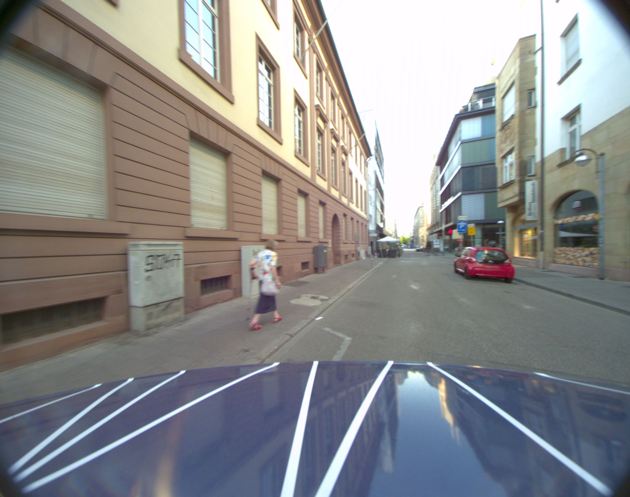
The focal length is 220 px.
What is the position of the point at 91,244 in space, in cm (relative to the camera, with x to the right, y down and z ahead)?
(-336, -9, 331)

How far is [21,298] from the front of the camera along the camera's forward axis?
268 centimetres

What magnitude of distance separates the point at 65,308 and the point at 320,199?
11.3m

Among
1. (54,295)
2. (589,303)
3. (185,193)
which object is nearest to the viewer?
(54,295)

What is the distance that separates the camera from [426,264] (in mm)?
17400

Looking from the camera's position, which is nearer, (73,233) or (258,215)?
(73,233)

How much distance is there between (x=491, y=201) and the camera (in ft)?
84.0

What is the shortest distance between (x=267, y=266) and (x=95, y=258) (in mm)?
2568

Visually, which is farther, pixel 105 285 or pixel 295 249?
pixel 295 249

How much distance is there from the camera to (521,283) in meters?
9.15

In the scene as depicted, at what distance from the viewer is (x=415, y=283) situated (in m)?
9.35

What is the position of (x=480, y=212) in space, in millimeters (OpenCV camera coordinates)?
(19373, -4547, 26050)

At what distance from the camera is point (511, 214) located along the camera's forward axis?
49.5 ft

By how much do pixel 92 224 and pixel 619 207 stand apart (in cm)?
1467

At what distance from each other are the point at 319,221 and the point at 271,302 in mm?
8328

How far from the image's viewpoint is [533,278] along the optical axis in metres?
9.77

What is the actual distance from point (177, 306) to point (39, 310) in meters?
1.68

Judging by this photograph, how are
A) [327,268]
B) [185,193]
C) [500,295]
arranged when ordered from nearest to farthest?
1. [185,193]
2. [500,295]
3. [327,268]

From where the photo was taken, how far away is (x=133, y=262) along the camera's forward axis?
3509 millimetres

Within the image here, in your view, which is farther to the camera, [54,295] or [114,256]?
[114,256]

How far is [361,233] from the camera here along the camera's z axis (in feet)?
80.8

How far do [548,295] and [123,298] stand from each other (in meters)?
11.6

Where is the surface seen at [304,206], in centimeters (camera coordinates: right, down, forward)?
(-58, -222, 1094)
